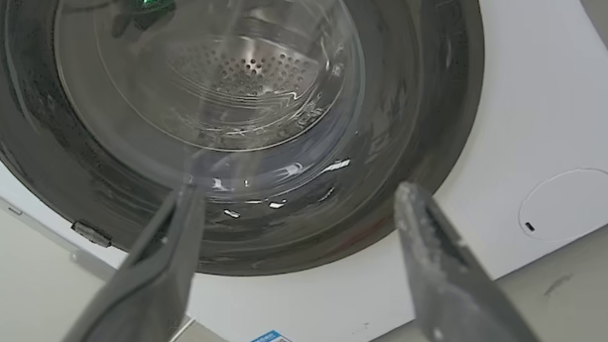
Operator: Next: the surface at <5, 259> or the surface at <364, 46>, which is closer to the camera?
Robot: The surface at <364, 46>.
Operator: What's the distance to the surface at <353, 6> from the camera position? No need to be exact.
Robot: 43 centimeters.
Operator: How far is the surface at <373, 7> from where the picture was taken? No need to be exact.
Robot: 42 centimeters.
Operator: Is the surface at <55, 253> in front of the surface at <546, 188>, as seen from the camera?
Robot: Nope.
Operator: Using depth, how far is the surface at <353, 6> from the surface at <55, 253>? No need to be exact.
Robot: 135 centimeters.
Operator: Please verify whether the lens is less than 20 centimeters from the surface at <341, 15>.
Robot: Nope.
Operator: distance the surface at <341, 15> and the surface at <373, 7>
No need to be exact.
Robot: 4 centimeters.
